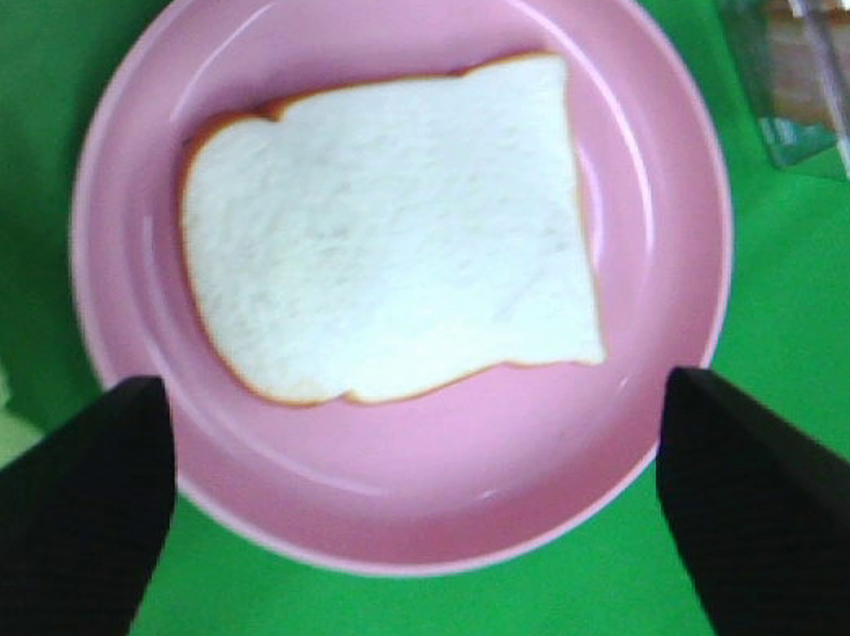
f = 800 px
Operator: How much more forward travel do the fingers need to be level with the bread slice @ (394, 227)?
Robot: approx. 12.5 centimeters
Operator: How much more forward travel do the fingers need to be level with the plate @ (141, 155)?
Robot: approx. 12.2 centimeters
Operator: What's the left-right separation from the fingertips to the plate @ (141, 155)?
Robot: left 7.6 centimeters
